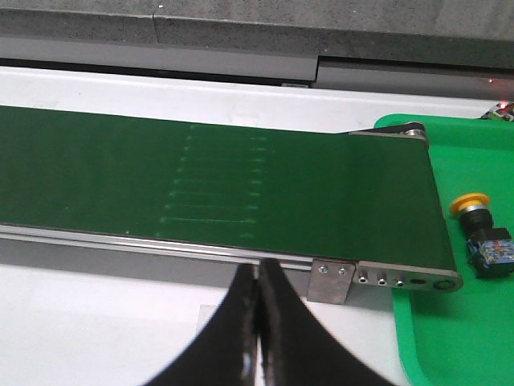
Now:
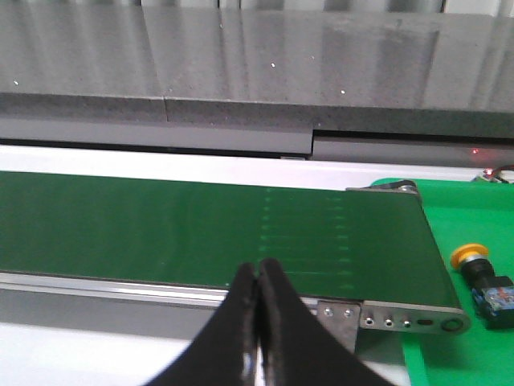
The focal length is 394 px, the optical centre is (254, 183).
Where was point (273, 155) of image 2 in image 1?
[273, 82]
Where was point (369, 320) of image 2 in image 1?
[362, 279]
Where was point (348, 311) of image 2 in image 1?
[342, 269]
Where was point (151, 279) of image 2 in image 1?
[144, 233]
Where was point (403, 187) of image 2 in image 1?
[411, 131]
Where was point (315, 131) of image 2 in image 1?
[320, 57]
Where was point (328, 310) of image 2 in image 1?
[322, 267]
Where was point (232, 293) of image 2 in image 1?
on the gripper
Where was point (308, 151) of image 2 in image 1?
[312, 78]
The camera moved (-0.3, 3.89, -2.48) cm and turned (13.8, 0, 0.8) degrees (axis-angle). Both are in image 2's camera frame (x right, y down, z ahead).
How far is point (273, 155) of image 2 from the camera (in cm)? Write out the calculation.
Same point in image 1: (273, 82)
Lens distortion: small
With the camera's turn undone = (273, 82) rotated by (-13.8, 0, -0.8) degrees = (272, 179)
Parallax in y = 179 - 155 = 24 px
Pixels from centre = 179 - 183 = -4 px
Depth = (focal length * move down - pixels from centre * move ahead) / parallax = (394 * 3.89 - (-4) * (-2.48)) / 24 = (1532.66 - 9.92) / 24 = 1522.74 / 24 = 63.4 cm
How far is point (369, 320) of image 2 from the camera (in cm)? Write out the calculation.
Same point in image 1: (362, 279)
Lens distortion: small
With the camera's turn undone = (362, 279) rotated by (-13.8, 0, -0.8) degrees = (374, 386)
Parallax in y = 386 - 320 = 66 px
Pixels from centre = 386 - 183 = 203 px
Depth = (focal length * move down - pixels from centre * move ahead) / parallax = (394 * 3.89 - 203 * (-2.48)) / 66 = (1532.66 - (-503.44)) / 66 = 2036.1 / 66 = 30.8 cm
